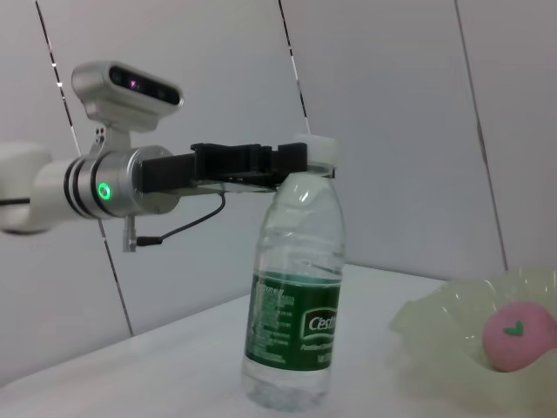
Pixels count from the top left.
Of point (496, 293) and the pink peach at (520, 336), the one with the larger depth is point (496, 293).
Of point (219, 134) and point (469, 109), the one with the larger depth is point (219, 134).
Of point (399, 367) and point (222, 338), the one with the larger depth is point (222, 338).
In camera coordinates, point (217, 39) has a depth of 91.8 cm.
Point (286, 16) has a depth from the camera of 95.2 cm.
